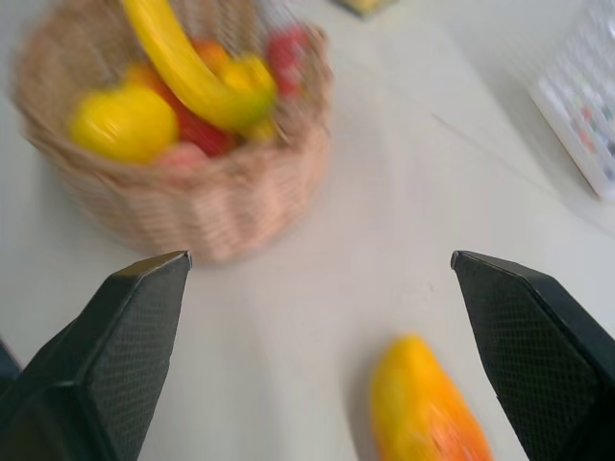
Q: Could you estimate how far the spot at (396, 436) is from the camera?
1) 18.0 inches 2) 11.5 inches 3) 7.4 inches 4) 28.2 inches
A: 3
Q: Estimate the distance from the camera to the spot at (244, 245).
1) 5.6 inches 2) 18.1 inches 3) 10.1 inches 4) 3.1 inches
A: 3
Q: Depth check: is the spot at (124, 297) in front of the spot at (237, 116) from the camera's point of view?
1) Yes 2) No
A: 1
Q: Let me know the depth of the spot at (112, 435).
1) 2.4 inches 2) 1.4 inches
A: 1
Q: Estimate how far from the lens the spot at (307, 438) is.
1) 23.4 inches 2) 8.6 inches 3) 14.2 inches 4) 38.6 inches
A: 2
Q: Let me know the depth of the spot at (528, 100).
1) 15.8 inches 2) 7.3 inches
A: 1
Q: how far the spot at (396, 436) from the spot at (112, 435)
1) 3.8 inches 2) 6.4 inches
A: 2
